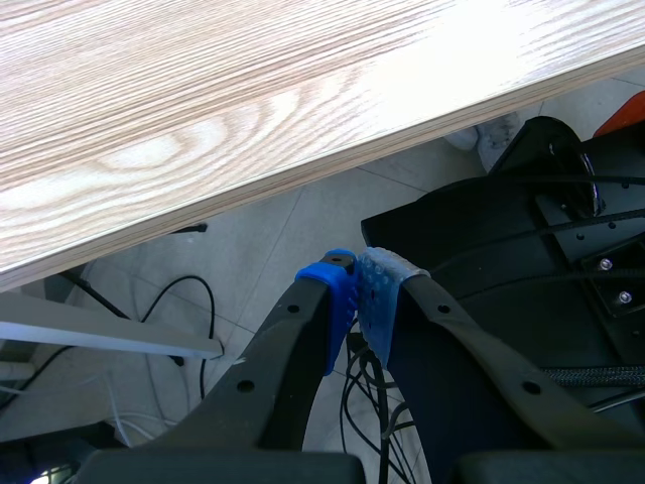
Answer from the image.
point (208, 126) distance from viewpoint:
16 centimeters
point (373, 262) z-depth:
12 centimeters
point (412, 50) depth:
16 centimeters
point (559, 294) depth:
34 centimeters
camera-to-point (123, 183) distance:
16 centimeters
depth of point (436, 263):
37 centimeters
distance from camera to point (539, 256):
36 centimeters
